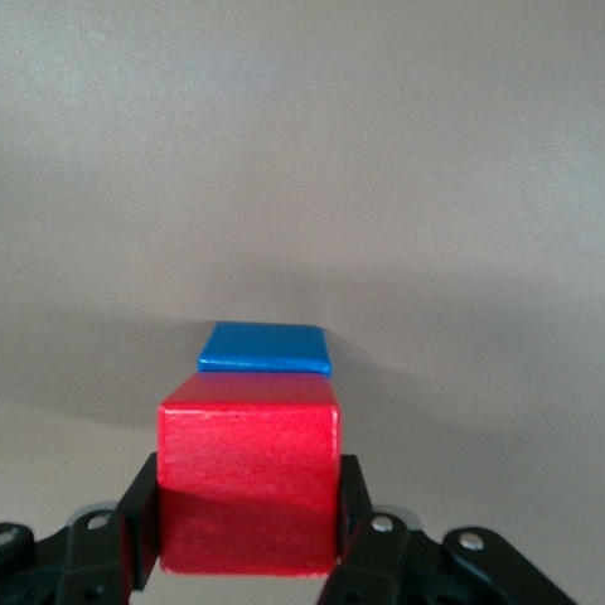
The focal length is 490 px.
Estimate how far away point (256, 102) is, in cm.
20.4
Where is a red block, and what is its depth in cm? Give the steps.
Position in the image: (248, 441)
Endpoints: (158, 474), (338, 474)
Span in the image = 338 - 158 = 180 px
Actual span ≈ 5.1 cm
Distance from the camera = focal length × actual span / span in the image = 490 × 5.1 / 180 = 13.9 cm
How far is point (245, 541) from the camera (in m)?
0.14
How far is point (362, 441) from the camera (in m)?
0.24
